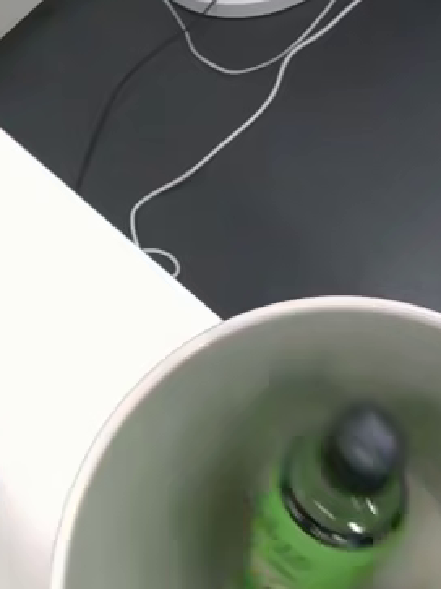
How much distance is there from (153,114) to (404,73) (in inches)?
23.25

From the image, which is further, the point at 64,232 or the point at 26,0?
the point at 26,0

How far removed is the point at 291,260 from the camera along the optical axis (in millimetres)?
1302

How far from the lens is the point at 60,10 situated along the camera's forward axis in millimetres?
1707

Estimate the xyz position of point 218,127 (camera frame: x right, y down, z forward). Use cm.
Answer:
(-0.5, -38.5, 146.5)

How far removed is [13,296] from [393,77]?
1171 millimetres

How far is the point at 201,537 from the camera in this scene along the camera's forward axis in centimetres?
37.8

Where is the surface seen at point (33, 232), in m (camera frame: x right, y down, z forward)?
(-0.166, -0.055, 0.571)

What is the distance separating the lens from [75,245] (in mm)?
558

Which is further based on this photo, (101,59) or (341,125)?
(101,59)

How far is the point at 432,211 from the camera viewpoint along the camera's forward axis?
1.291m

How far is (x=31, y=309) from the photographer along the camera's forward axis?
542 mm

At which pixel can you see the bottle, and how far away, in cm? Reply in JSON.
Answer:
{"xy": [318, 524], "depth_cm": 28.8}

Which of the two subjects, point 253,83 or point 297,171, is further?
point 253,83

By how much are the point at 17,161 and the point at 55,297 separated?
15.2 cm

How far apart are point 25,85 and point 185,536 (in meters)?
1.505

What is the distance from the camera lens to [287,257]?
1.307 m

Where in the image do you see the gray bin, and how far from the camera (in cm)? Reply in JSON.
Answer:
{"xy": [98, 542], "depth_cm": 25.9}

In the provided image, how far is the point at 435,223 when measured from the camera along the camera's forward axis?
128.0 cm
